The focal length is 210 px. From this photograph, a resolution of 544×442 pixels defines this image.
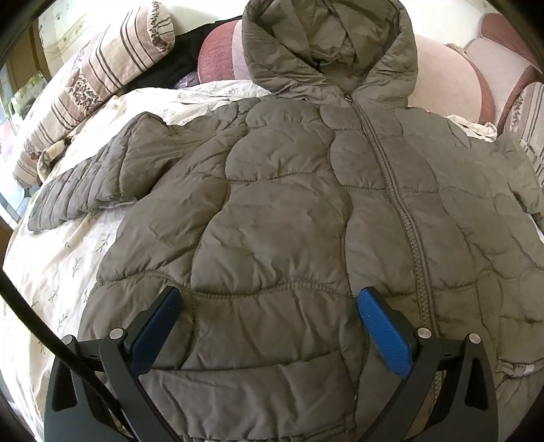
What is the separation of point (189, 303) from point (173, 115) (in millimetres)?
389

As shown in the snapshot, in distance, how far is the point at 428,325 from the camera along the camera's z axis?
3.53 inches

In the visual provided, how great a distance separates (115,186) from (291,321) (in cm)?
23.0

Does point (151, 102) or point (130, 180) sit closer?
point (130, 180)

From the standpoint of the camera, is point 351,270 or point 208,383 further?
point 351,270

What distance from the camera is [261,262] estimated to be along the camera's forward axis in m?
0.125

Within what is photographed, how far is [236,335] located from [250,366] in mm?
19

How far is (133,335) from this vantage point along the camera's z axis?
6.1 cm

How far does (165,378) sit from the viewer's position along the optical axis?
3.43 inches

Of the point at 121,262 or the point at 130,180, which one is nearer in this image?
the point at 121,262

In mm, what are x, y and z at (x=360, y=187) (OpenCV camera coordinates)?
(71, -31, 154)

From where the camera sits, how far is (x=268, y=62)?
0.254m

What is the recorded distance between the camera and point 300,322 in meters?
0.104

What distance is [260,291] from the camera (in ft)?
0.385

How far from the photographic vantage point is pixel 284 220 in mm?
140

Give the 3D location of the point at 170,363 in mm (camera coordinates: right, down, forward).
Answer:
(-59, 80, 94)

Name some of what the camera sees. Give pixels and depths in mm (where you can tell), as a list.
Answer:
- pink bolster [445, 78]
- olive quilted hooded jacket [289, 211]: 144 mm
- striped bolster [99, 78]
- cream floral sheet [58, 272]

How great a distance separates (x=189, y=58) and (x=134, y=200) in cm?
45.5
